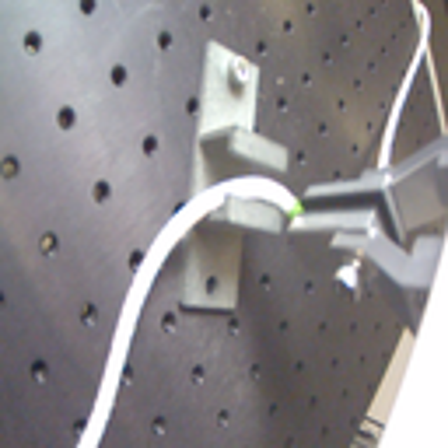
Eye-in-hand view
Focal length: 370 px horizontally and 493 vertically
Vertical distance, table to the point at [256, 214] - 1 inch
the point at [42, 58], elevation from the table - 0 inches
